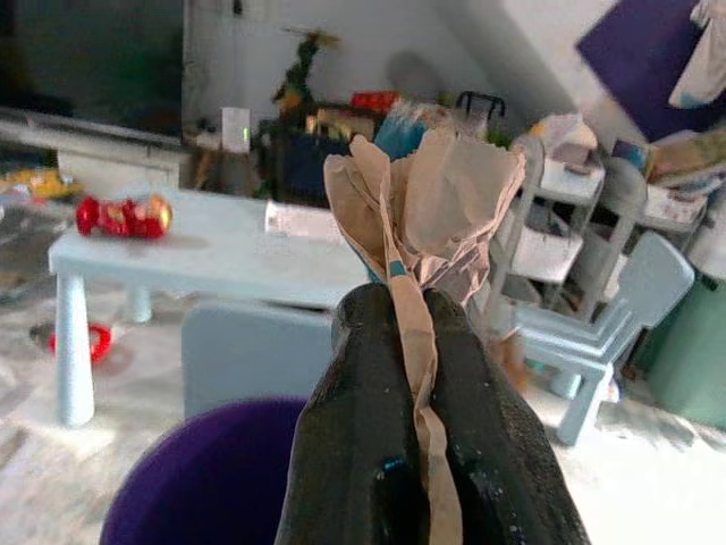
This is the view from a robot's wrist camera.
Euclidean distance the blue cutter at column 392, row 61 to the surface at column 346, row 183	Not found
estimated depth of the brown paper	0.11m
